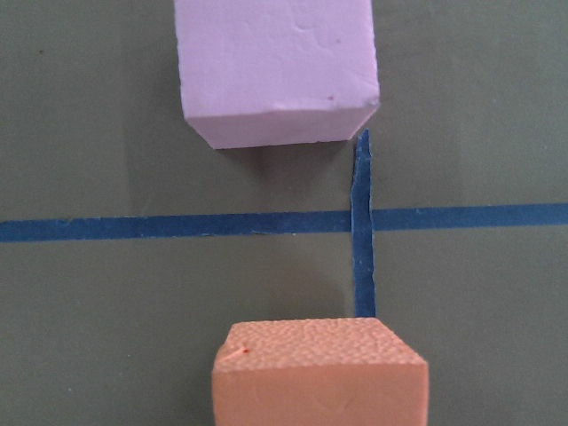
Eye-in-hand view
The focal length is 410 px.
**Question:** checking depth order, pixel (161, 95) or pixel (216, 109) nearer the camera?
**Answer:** pixel (216, 109)

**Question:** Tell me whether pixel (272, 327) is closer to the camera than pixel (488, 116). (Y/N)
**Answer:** Y

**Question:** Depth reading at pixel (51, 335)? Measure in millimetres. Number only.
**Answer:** 187

